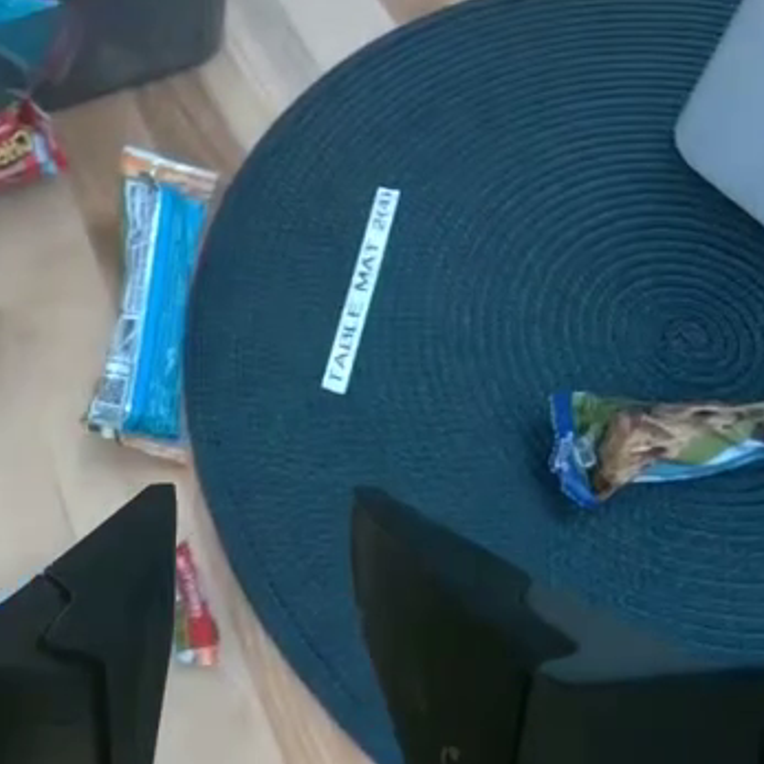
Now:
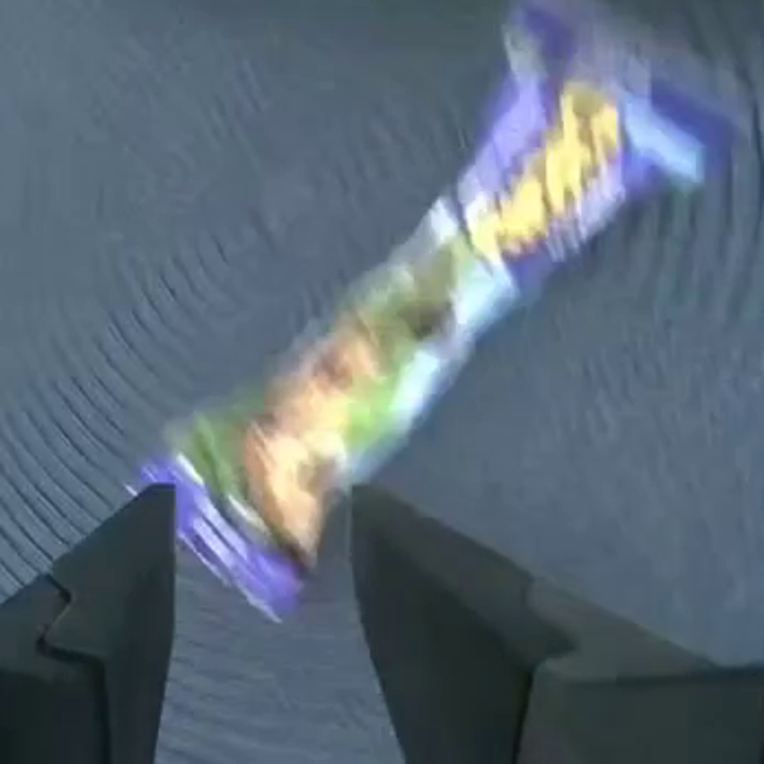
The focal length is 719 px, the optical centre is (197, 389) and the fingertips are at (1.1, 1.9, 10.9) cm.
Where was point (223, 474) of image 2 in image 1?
[587, 425]
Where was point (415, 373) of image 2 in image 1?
[739, 449]
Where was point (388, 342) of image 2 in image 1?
[738, 429]
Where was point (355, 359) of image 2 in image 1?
[718, 424]
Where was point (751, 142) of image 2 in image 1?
out of view
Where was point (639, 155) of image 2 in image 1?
out of view
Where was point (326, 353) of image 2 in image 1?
[708, 411]
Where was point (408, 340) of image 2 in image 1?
[746, 434]
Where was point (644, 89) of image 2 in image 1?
out of view
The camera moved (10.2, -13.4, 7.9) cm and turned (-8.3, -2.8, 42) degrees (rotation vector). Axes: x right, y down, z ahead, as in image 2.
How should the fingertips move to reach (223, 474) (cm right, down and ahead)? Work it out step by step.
Same point in image 1: (587, 425)
Lens distortion: small
Without the rotation = (587, 425) rotated by (8.3, 2.8, -42) degrees = (525, 29)
Parallax in y = 29 − 474 = -445 px
Pixels from centre = 29 − 389 = -360 px
Depth = (focal length × move down − pixels from centre × move ahead) / parallax = (719 × (-13.4) − (-360) × 7.9) / (-445) = (-9634.6 − (-2844)) / (-445) = -6790.6 / (-445) = 15.3 cm
Right of the camera = (x − centre x) × depth / focal length = (223 − 197) × 15.3 / 719 = 0.6 cm
Down from the camera = (y − centre y) × depth / focal length = (474 − 389) × 15.3 / 719 = 1.8 cm
Offset = (right, down, depth) − fingertips = (0.6, 1.8, 15.3) − (1.1, 1.9, 10.9) = (-0.5, -0.1, 4.4) cm
Between the fingers? no
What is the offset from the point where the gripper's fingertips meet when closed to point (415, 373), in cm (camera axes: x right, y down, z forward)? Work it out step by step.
Same point in image 1: (739, 449)
Lens distortion: small
Without the rotation = (739, 449) rotated by (8.3, 2.8, -42) degrees = (670, -67)
Parallax in y = -67 − 373 = -440 px
Pixels from centre = -67 − 389 = -456 px
Depth = (focal length × move down − pixels from centre × move ahead) / parallax = (719 × (-13.4) − (-456) × 7.9) / (-440) = (-9634.6 − (-3602.4)) / (-440) = -6032.2 / (-440) = 13.7 cm
Right of the camera = (x − centre x) × depth / focal length = (415 − 197) × 13.7 / 719 = 4.2 cm
Down from the camera = (y − centre y) × depth / focal length = (373 − 389) × 13.7 / 719 = -0.3 cm
Offset = (right, down, depth) − fingertips = (4.2, -0.3, 13.7) − (1.1, 1.9, 10.9) = (3.1, -2.2, 2.8) cm
Between the fingers? no
